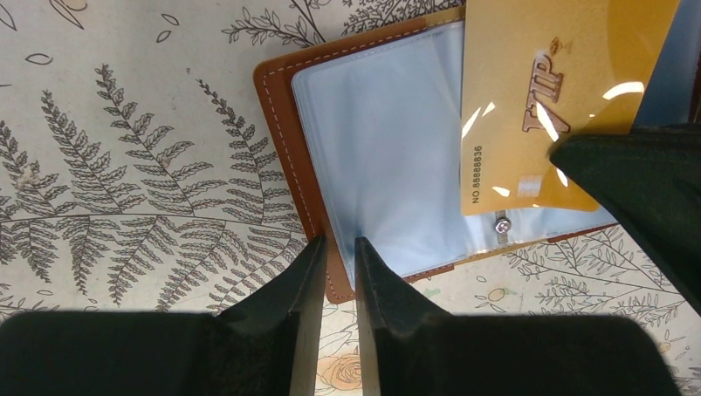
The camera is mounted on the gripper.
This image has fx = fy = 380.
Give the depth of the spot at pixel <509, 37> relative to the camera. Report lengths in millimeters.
Approximately 116 mm.

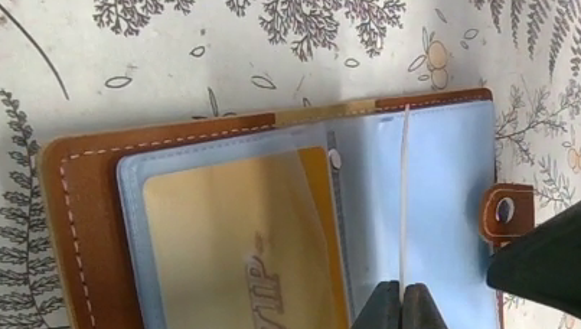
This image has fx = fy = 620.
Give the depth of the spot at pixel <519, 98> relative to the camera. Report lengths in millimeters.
Approximately 245 mm.

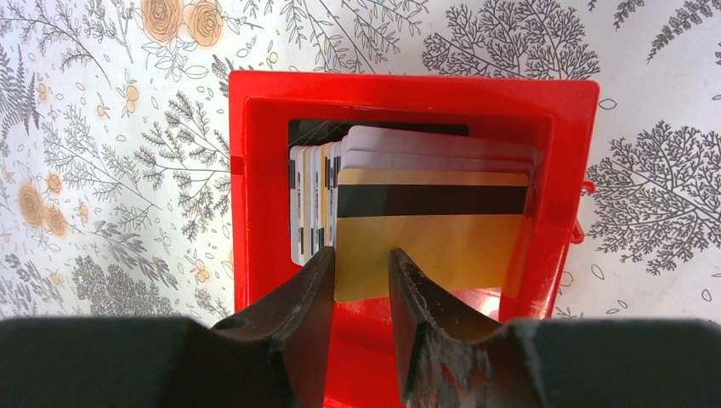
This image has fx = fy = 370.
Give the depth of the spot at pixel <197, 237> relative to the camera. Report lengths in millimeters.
Approximately 273 mm.

